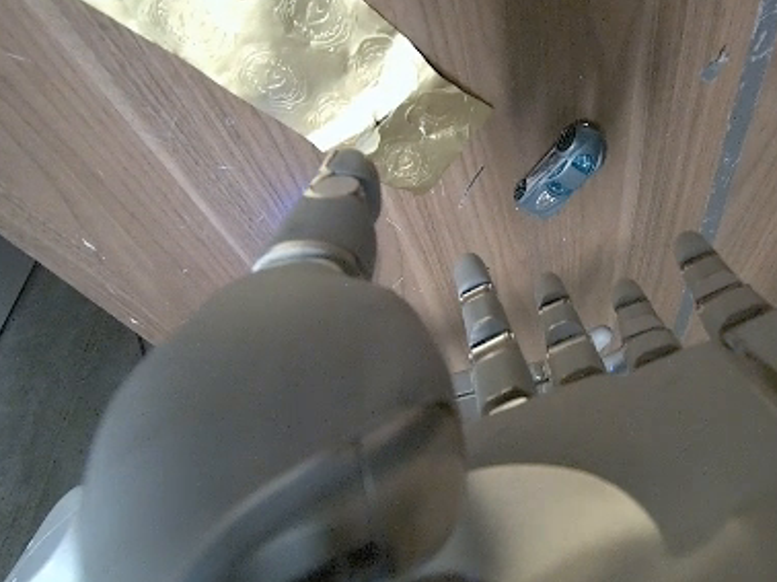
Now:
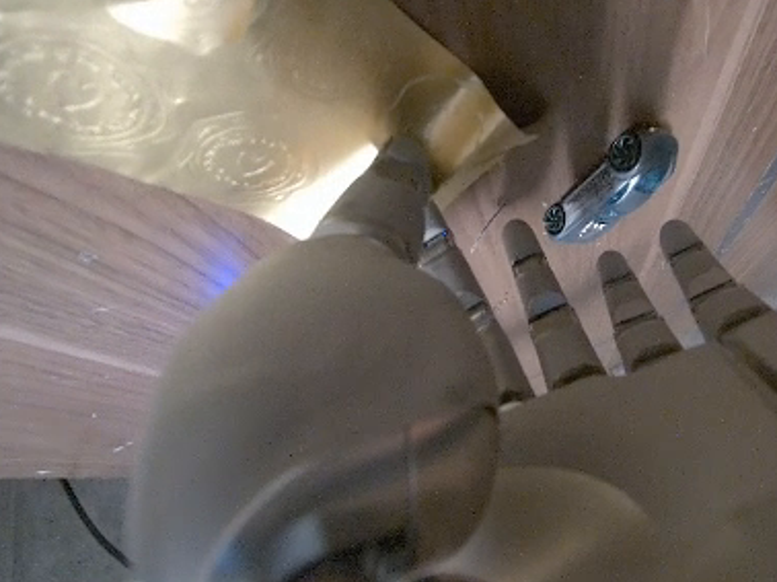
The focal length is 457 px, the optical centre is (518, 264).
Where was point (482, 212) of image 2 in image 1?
[466, 169]
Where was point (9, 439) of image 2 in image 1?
[133, 267]
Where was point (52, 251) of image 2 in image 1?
[213, 112]
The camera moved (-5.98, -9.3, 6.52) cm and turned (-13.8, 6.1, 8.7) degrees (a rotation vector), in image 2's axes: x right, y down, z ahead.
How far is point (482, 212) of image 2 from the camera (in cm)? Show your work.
Same point in image 1: (466, 169)
Lens distortion: small
Corrected for the turn = (466, 169) rotated by (13.8, -6.1, -8.7) degrees = (385, 57)
Shift in y = 57 - 212 = -155 px
Pixels from centre = 57 - 264 = -207 px
Depth = (focal length × move down - pixels from centre × move ahead) / shift = (457 × (-9.3) - (-207) × 6.52) / (-155) = (-4250.1 - (-1349.64)) / (-155) = -2900.46 / (-155) = 18.7 cm
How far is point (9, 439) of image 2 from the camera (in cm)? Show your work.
Same point in image 1: (133, 267)
Lens distortion: small, but non-square pixels can throw off triangulation
Depth by eye ≈ 19.4 cm
